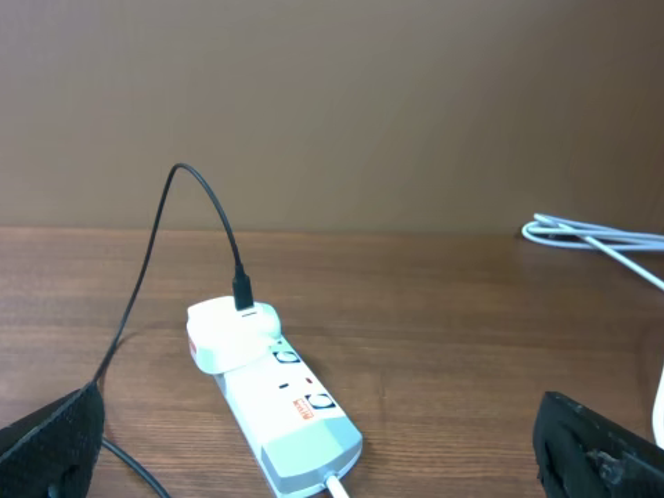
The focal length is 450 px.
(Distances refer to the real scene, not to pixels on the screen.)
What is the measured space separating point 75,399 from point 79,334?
374mm

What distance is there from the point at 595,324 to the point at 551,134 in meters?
0.261

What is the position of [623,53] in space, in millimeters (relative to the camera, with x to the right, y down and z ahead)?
(350, -236, 544)

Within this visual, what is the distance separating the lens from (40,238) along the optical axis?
582 millimetres

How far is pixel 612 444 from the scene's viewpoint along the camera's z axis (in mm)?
72

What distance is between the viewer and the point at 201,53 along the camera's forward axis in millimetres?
526

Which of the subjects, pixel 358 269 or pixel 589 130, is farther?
pixel 589 130

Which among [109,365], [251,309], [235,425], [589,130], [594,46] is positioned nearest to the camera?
[235,425]

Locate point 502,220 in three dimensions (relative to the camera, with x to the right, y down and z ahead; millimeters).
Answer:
(243, -40, 644)

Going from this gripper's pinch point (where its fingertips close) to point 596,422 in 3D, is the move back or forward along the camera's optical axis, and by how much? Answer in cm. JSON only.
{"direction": "back", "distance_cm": 1.7}

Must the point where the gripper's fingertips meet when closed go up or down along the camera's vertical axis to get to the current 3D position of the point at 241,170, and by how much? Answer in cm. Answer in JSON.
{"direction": "up", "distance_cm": 13.9}

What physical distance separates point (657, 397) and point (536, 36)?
0.408 metres

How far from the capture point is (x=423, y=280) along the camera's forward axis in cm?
52.3

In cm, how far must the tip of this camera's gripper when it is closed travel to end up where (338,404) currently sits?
26.5

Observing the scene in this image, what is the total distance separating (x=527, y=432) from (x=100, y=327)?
0.378 metres

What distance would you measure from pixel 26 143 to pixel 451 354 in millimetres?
577

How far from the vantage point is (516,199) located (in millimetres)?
630

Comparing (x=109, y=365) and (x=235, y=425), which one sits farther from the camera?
(x=109, y=365)

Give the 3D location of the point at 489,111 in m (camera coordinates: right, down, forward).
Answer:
(0.198, -0.174, 0.571)

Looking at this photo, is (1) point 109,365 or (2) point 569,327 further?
(2) point 569,327

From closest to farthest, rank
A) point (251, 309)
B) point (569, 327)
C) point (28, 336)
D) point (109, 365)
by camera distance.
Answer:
point (251, 309), point (109, 365), point (28, 336), point (569, 327)

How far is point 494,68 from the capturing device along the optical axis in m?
0.547

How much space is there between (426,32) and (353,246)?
10.77 inches

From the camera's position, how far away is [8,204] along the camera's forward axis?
603 mm

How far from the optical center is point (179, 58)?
0.527 m

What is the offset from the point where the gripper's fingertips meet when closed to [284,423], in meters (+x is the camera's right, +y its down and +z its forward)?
(-0.028, 0.080, 0.198)

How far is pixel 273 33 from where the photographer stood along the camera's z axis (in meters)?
0.520
